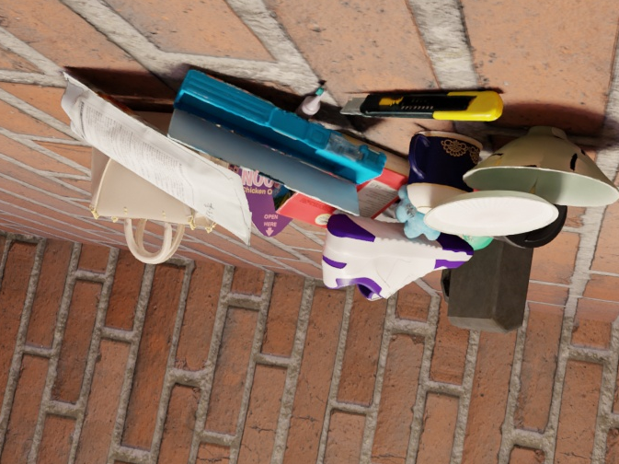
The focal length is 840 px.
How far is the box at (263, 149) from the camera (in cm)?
98.2
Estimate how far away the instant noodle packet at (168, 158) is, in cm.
101.8
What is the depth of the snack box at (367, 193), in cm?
114.8
